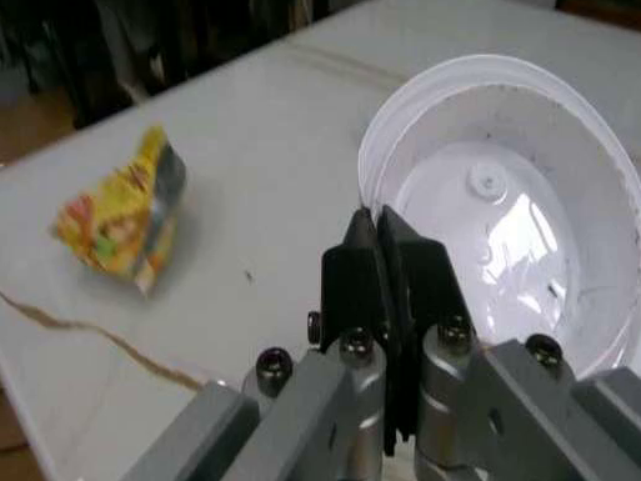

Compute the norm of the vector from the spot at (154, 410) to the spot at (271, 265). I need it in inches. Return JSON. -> {"answer_in": 5.1}
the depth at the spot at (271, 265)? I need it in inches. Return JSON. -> {"answer_in": 14.1}
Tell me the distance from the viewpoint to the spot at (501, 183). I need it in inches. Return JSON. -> {"answer_in": 7.1}
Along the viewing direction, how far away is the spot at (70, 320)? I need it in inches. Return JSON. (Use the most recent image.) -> {"answer_in": 12.5}
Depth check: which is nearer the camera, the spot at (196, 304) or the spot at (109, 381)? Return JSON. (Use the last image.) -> {"answer": "spot at (109, 381)"}
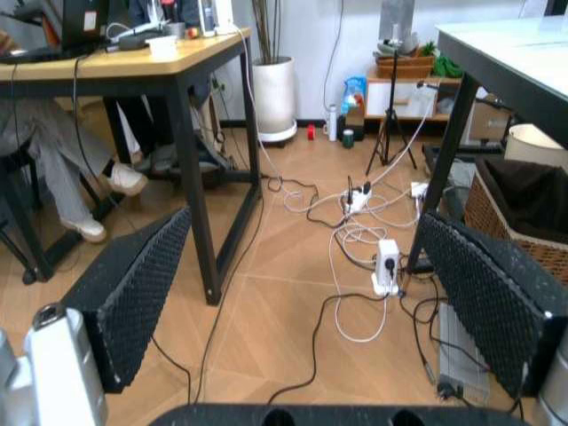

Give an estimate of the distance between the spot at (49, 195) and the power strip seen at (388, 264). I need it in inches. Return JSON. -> {"answer_in": 88.3}
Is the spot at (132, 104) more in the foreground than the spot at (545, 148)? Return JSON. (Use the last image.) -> {"answer": false}
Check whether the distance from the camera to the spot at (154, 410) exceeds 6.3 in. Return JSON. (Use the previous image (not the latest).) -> {"answer": true}
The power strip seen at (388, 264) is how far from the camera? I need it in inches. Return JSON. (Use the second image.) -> {"answer_in": 44.2}
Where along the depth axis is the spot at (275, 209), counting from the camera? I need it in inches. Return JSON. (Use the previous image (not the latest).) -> {"answer_in": 16.1}
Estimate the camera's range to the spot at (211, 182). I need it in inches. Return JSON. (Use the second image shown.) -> {"answer_in": 75.6}
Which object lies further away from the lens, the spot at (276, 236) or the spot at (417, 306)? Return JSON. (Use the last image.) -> {"answer": "spot at (276, 236)"}
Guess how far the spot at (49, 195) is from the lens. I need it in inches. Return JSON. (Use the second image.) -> {"answer_in": 78.2}
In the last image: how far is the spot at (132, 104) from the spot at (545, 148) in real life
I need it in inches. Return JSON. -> {"answer_in": 80.3}
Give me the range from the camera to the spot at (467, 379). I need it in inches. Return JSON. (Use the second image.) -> {"answer_in": 34.0}
